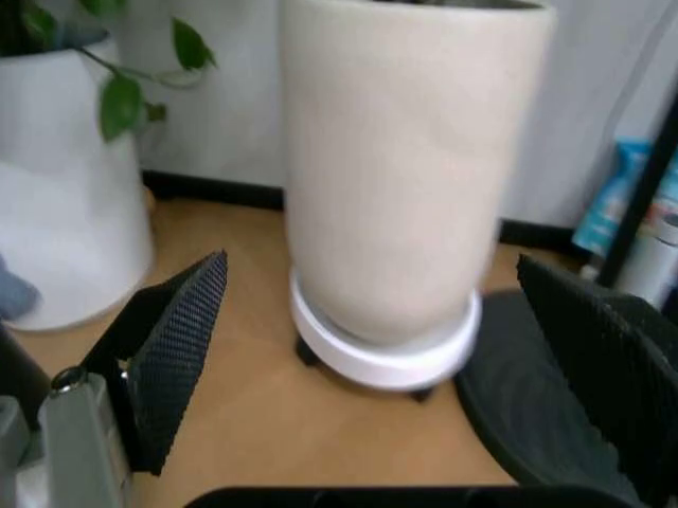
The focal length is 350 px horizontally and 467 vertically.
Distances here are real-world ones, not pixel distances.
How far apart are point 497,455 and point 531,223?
60.4 cm

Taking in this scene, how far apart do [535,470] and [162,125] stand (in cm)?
114.4

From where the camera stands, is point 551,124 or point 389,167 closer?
point 389,167

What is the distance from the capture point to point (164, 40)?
0.949 m

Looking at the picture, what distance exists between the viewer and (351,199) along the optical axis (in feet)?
1.526

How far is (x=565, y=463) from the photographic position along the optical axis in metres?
0.528

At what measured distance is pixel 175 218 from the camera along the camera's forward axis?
3.442ft

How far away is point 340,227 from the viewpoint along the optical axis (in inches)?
19.38

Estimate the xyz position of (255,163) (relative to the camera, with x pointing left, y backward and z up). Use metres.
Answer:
(0.246, -1.061, 0.218)

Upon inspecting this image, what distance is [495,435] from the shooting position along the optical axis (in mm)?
565

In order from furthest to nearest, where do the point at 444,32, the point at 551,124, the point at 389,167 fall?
the point at 551,124
the point at 389,167
the point at 444,32

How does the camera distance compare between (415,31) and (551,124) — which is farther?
(551,124)

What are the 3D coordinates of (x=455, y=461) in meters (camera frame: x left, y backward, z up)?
(-0.201, -0.576, -0.258)

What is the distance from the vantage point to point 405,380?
58.4 centimetres

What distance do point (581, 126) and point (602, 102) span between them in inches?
2.23

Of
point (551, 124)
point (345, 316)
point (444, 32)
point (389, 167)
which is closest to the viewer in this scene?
point (444, 32)

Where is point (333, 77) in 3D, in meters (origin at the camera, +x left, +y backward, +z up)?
(0.003, -0.416, 0.164)

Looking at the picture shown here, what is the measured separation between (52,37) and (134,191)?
0.889 feet

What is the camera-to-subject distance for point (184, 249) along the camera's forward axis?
953 millimetres

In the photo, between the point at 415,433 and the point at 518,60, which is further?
the point at 415,433

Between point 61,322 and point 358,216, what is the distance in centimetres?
67.4

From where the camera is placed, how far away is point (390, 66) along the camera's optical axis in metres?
0.379

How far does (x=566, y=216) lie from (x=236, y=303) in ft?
3.007
